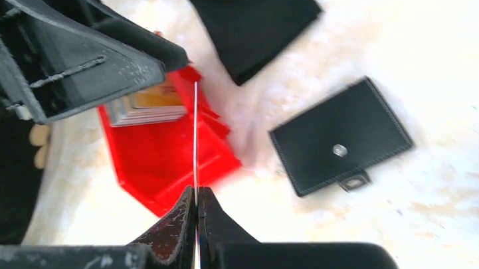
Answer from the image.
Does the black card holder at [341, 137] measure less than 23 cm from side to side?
yep
